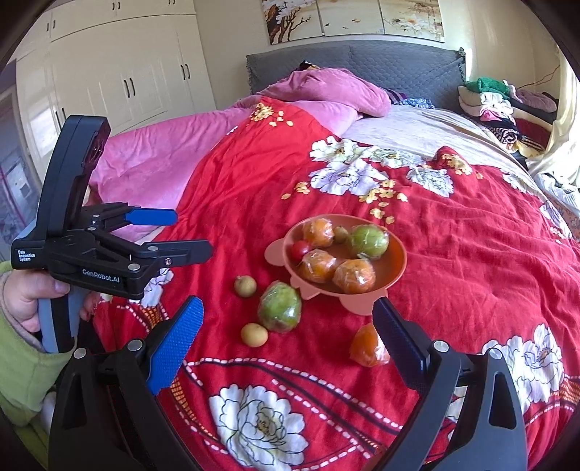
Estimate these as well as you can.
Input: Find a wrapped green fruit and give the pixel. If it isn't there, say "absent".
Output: (x=279, y=307)
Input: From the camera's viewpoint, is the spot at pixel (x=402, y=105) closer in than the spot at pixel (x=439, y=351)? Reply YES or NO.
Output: NO
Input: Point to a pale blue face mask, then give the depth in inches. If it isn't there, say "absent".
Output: absent
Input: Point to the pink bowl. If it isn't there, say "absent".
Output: (x=397, y=253)
